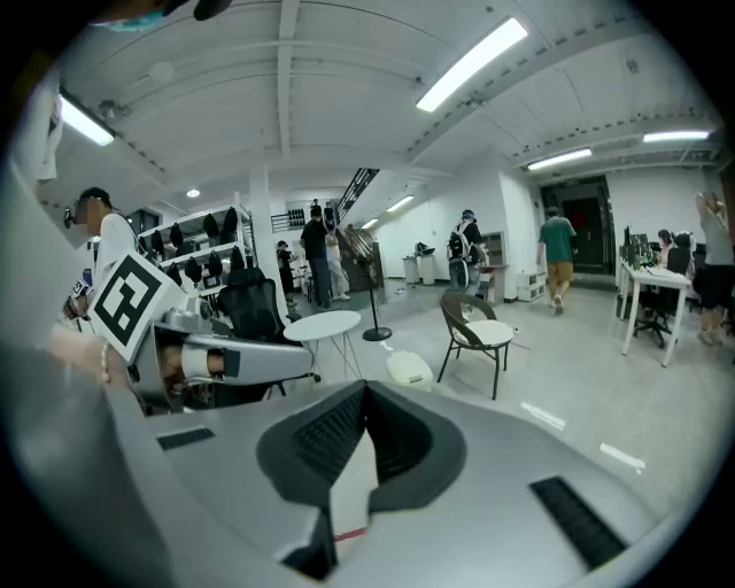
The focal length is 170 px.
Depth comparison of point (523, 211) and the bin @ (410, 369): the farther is point (523, 211).
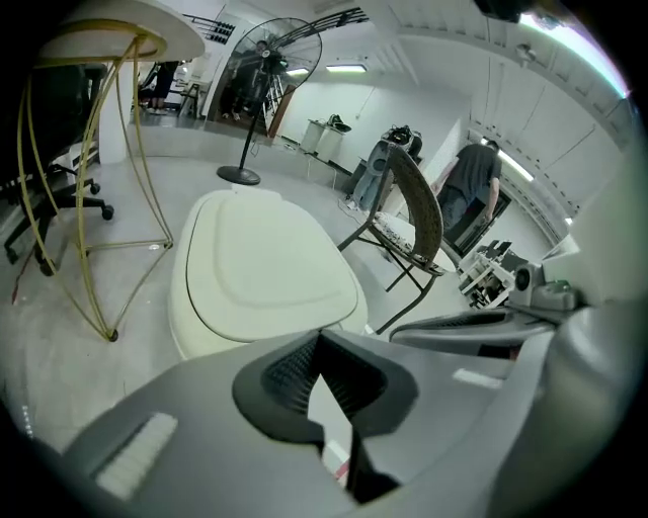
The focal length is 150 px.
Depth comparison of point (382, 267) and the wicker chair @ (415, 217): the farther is point (382, 267).
